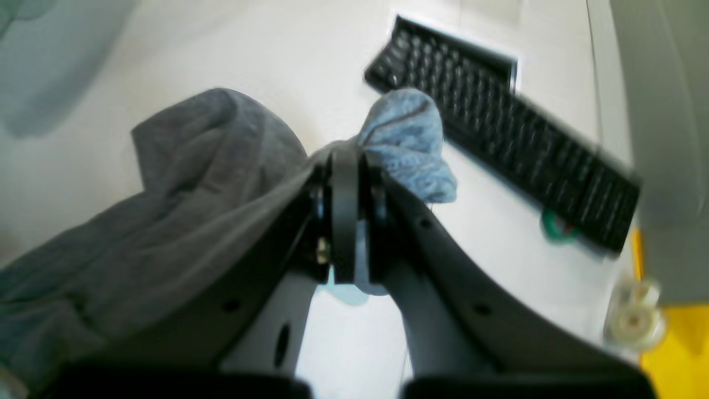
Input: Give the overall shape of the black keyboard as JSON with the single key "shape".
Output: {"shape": "rectangular"}
Input: Report the depth value at the black keyboard @ (x=498, y=133).
Output: 17.4 inches
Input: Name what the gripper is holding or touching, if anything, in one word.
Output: Cloth
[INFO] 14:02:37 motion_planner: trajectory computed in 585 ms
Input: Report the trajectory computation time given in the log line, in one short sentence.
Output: The trajectory was computed in 585 ms.
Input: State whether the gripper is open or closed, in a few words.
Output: Closed, or nearly so
